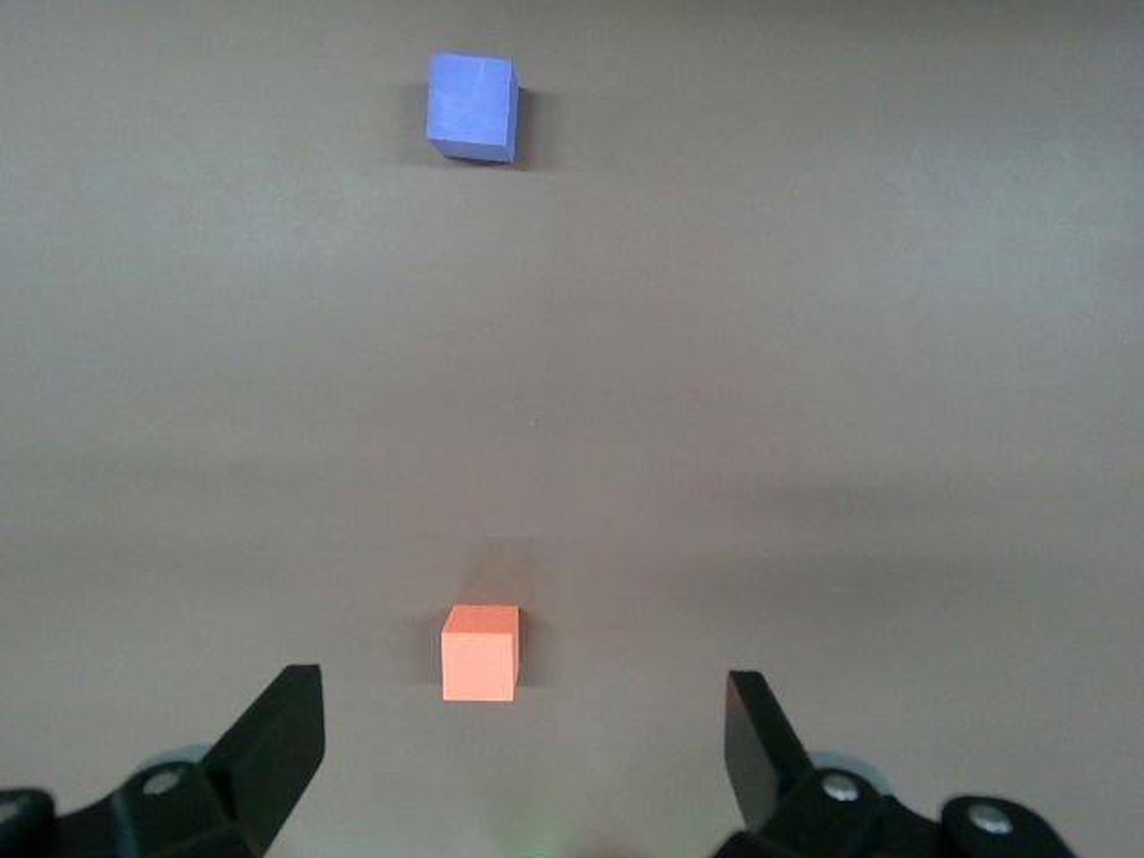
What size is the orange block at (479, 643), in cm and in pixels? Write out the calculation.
True size ≈ 8.2 cm
Endpoints: (478, 699), (481, 604)
Apparent size = sqrt((481 - 478)^2 + (699 - 604)^2) = 95 px
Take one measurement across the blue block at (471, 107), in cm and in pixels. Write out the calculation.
True size ≈ 6.2 cm
Endpoints: (429, 105), (514, 110)
Apparent size = sqrt((514 - 429)^2 + (110 - 105)^2) = 85 px
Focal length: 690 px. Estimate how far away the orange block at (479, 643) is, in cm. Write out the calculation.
Depth = focal length * true size / apparent size = 690 * 8.2 / 95 = 59.6 cm
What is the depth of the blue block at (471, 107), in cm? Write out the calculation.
Depth = focal length * true size / apparent size = 690 * 6.2 / 85 = 50.3 cm
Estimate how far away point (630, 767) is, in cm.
67.2
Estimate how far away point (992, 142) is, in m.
0.566
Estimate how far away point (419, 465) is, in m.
0.614
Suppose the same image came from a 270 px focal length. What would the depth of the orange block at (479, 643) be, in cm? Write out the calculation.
Depth = focal length * true size / apparent size = 270 * 8.2 / 95 = 23.3 cm
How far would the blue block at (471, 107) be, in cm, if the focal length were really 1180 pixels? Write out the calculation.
Depth = focal length * true size / apparent size = 1180 * 6.2 / 85 = 86.1 cm
